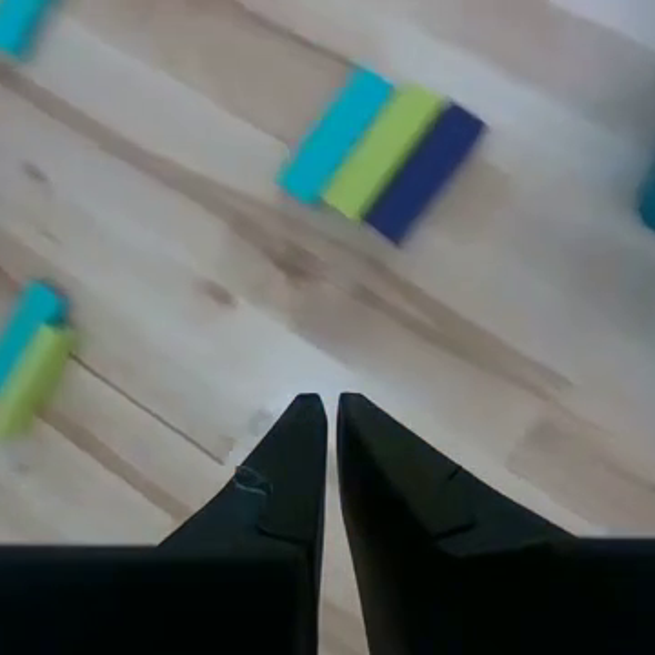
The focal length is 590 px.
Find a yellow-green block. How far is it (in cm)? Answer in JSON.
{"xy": [415, 106], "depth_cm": 30.7}
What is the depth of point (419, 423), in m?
0.321
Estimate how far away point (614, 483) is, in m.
0.301
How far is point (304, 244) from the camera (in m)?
0.334
